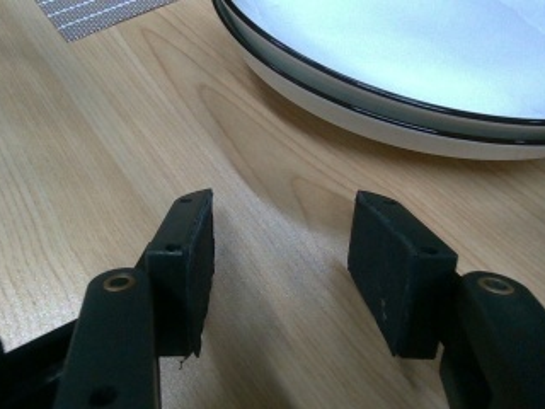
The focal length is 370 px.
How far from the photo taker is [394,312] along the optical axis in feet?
0.25

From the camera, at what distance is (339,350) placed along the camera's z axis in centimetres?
10.1

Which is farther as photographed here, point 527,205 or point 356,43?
point 356,43

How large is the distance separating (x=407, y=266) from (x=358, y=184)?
0.209ft

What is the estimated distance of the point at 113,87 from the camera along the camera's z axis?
0.15 m

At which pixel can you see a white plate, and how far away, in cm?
[440,94], 14.1 cm

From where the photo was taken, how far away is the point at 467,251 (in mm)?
121

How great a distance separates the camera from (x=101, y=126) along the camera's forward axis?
5.46 inches

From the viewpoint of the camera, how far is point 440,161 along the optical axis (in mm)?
140

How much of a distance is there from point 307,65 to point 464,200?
7.3 cm

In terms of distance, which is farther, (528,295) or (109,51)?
(109,51)

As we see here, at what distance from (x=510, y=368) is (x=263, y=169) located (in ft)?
0.31

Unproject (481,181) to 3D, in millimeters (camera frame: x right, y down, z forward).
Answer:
(74, -8, 136)

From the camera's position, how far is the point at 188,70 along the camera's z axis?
0.520 feet

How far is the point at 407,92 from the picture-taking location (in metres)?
0.14

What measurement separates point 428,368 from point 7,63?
19.8 centimetres

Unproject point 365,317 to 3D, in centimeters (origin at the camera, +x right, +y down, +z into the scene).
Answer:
(2.6, 3.2, 10.7)

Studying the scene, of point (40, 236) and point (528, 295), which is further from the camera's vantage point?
point (40, 236)
